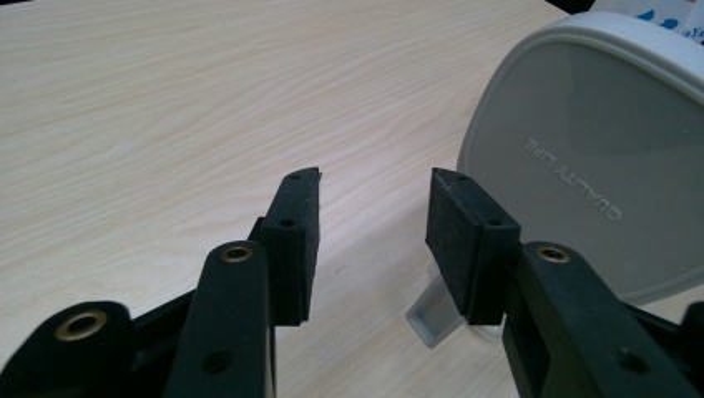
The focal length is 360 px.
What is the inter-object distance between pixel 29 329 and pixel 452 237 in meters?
0.232

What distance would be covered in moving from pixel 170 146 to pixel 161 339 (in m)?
0.244

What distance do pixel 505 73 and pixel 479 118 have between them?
1.8cm

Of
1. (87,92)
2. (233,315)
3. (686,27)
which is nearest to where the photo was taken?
(233,315)

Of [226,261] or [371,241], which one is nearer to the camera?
[226,261]

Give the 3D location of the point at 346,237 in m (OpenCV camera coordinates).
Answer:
(-0.004, 0.027, 0.248)

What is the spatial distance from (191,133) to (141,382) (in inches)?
10.19

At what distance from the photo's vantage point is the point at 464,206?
8.8 centimetres

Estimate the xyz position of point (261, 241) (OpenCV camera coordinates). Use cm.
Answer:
(-2.1, 0.9, 8.2)

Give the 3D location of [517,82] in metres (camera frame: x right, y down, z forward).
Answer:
(0.049, -0.035, 0.107)

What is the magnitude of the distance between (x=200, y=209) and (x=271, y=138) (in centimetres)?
8.4

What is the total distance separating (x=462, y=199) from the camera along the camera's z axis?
0.299ft

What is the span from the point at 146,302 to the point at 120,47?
0.267 metres

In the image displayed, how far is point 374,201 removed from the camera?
10.62 inches

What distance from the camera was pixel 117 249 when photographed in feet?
0.737

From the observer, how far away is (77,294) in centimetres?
20.7

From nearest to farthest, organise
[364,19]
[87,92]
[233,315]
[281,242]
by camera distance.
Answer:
[233,315]
[281,242]
[87,92]
[364,19]

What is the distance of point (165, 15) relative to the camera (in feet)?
1.253

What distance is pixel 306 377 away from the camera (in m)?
0.195

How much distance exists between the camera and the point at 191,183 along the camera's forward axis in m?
0.260

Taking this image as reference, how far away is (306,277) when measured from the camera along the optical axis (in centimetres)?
8.6

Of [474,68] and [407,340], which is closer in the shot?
[407,340]

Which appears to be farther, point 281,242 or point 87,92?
point 87,92
